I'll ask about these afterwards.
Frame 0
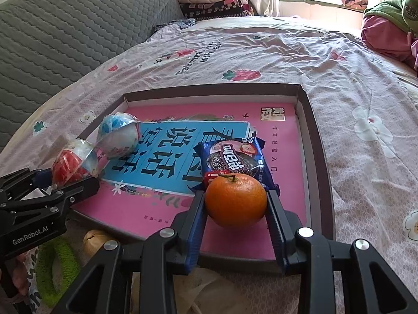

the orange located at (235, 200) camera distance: 100 mm.
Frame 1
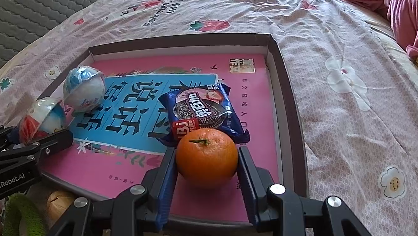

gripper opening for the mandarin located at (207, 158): 35 mm.
